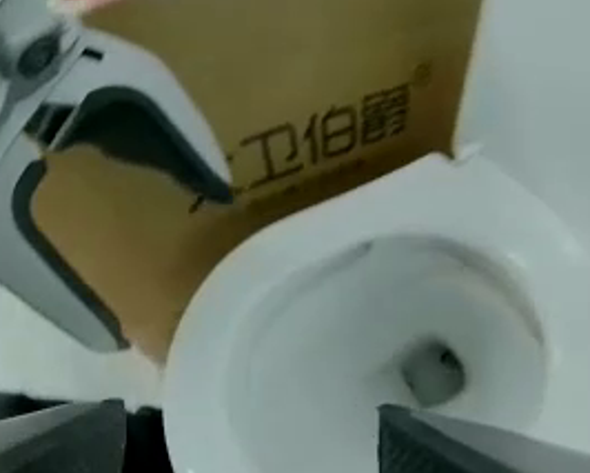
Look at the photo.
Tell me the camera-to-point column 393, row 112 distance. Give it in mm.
449mm
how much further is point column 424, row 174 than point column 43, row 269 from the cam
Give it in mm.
262mm
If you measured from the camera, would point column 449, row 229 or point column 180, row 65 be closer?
point column 180, row 65
